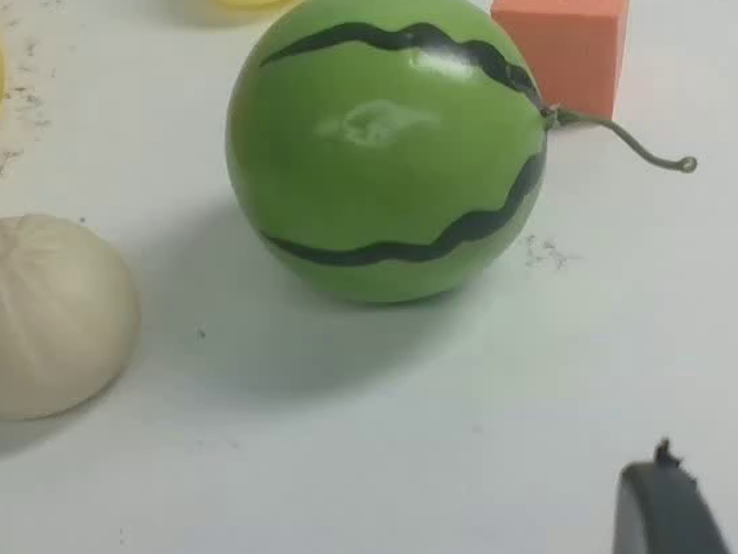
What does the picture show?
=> A toy-like green watermelon with dark wavy stripes sits on a white surface near a beige bun, an orange block and partly visible yellow objects, with a dark gripper tip at the lower right.
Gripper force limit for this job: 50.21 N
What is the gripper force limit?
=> 50.21 N
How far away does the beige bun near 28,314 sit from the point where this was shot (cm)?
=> 26.8 cm.
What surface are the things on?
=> A white, slightly marked surface
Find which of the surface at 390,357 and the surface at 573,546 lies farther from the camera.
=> The more distant is the surface at 390,357.
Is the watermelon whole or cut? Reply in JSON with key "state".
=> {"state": "whole"}
